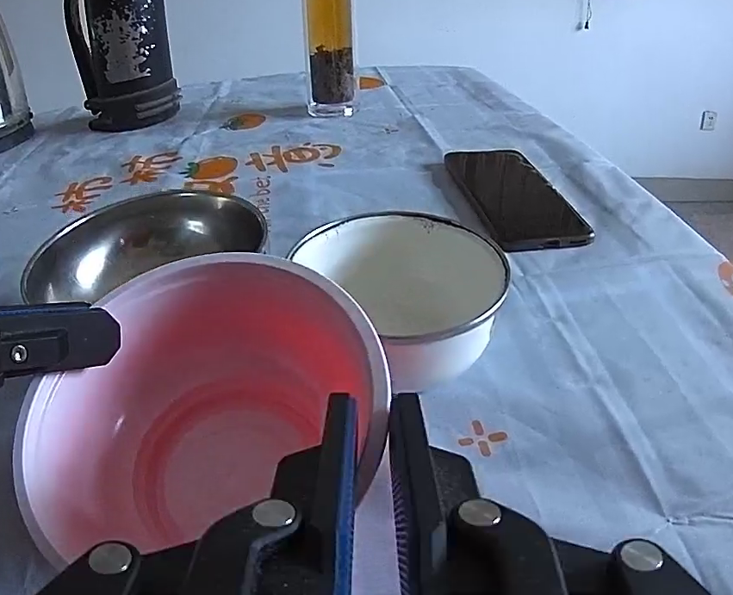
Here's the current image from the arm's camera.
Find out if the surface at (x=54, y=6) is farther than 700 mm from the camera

yes

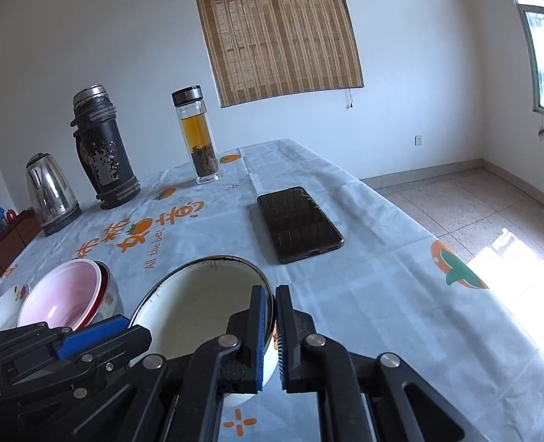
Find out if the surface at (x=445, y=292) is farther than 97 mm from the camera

yes

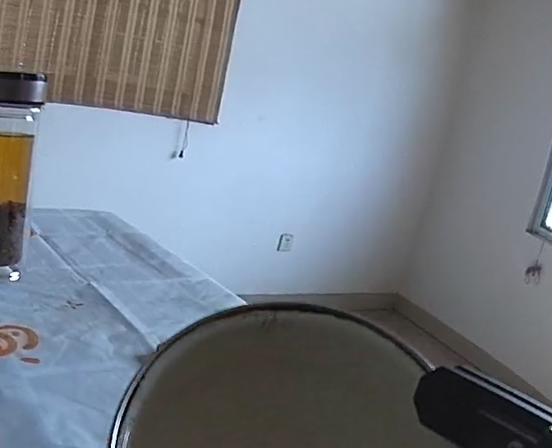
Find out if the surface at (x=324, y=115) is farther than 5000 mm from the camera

no

